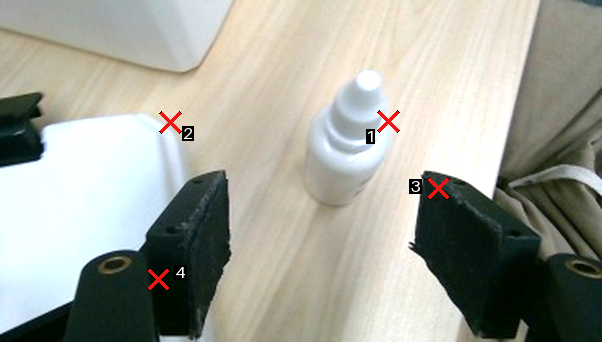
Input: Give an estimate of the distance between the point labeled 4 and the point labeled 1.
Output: 15.0 cm
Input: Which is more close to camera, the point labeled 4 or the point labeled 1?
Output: the point labeled 4
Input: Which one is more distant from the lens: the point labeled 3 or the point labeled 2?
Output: the point labeled 2
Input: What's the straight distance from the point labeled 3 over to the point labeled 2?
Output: 14.6 cm
